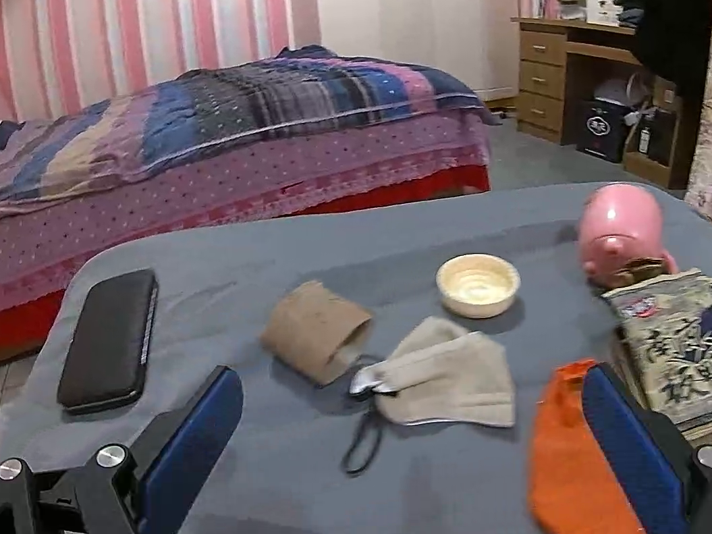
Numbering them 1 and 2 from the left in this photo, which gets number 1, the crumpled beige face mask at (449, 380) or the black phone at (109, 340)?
The black phone
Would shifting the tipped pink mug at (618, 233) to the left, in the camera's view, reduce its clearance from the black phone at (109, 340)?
Yes
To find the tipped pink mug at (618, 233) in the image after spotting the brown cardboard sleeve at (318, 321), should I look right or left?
Right
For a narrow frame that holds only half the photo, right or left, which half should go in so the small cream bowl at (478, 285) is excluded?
Left
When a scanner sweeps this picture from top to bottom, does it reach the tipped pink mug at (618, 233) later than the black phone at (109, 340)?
No
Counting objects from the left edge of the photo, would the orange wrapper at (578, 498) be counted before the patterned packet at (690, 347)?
Yes
